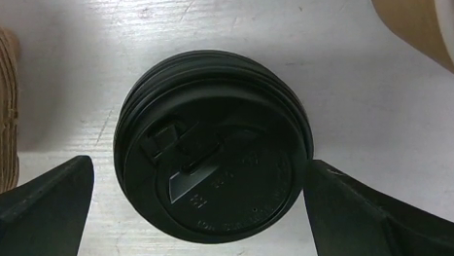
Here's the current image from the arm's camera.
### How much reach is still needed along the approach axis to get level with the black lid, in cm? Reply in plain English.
1.2cm ahead.

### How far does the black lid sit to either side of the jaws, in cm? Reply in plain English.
Approximately 0.7cm to the right.

